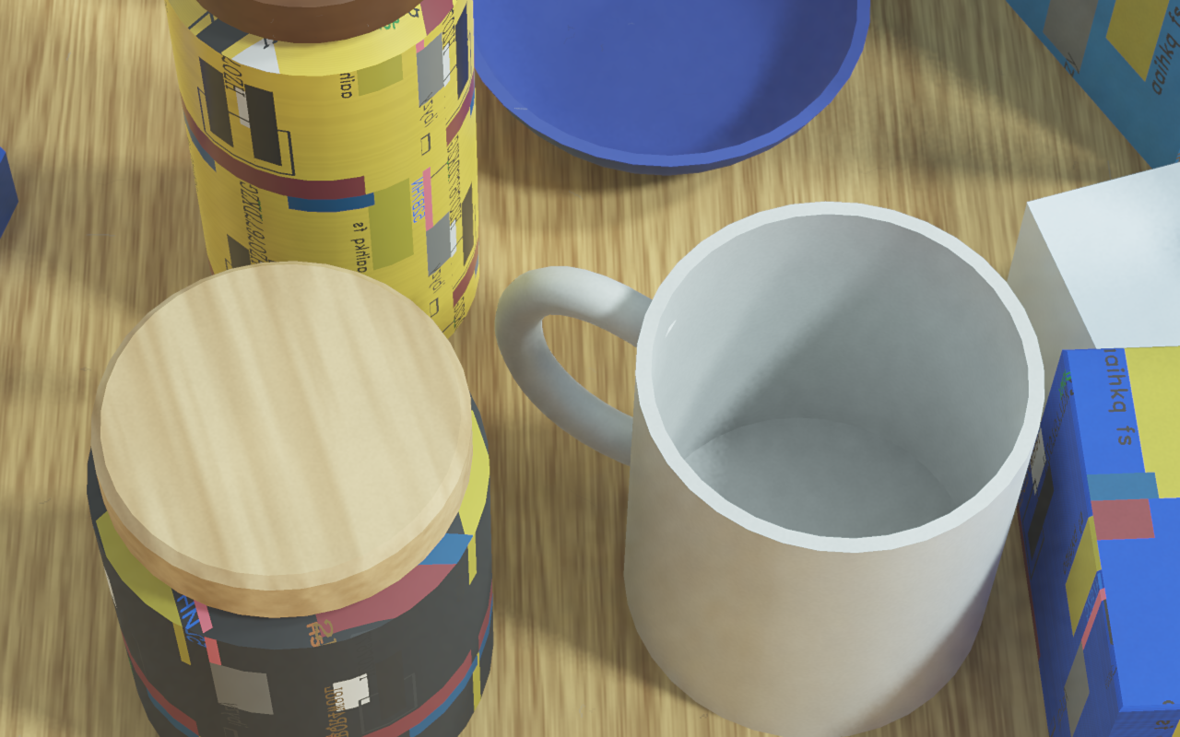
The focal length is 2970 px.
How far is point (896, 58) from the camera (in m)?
0.720
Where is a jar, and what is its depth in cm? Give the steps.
Location: (295, 510)
Edge pixels: (89, 505), (490, 496)
Size in pixels = sqrt((490 - 89)^2 + (505 - 496)^2) = 401 px
Physical size ≈ 7.5 cm
Depth = focal length * physical size / size in pixels = 2970 * 7.5 / 401 = 55.5 cm
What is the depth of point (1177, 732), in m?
0.568
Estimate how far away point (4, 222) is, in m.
0.688
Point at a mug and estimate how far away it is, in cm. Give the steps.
Location: (809, 433)
Edge pixels: (626, 537), (1035, 336)
Size in pixels = sqrt((1035 - 626)^2 + (537 - 336)^2) = 456 px
Physical size ≈ 9.6 cm
Depth = focal length * physical size / size in pixels = 2970 * 9.6 / 456 = 62.5 cm
